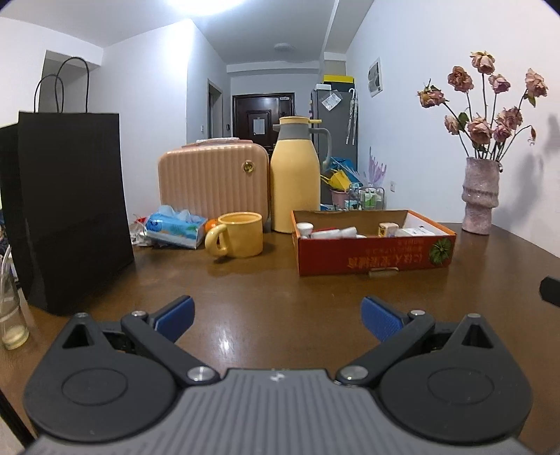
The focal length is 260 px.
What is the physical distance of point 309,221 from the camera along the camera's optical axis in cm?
66.6

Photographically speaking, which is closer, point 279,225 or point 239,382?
point 239,382

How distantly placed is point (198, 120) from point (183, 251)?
9.871ft

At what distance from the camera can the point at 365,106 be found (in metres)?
2.560

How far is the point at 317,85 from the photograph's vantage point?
9.525ft

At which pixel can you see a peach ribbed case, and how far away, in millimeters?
[213,180], 671 millimeters

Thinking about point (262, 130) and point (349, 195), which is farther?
point (262, 130)

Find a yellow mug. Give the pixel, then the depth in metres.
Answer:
(237,234), 0.535 metres

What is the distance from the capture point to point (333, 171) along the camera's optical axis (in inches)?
116.69

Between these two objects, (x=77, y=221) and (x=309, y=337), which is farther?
(x=77, y=221)

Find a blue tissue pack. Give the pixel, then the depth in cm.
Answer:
(175, 228), 58.2 cm

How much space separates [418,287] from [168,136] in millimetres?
2987

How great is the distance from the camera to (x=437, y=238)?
0.441 m

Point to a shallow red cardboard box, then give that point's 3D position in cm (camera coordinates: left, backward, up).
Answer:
(375, 253), at (-17.3, -44.9, -3.6)

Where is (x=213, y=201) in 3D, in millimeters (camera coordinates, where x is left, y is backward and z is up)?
(175, -687, 87)

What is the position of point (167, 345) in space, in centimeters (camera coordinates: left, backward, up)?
(3.4, -7.0, -3.5)

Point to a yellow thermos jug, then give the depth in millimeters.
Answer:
[295,175], 670 millimeters

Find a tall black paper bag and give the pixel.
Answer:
(69, 210)

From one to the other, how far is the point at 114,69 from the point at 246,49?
2.129 metres

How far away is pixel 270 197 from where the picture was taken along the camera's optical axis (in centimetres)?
71.9

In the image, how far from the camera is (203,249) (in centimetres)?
59.9

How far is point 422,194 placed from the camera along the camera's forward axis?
1490mm

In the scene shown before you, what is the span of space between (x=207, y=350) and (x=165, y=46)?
3.416m
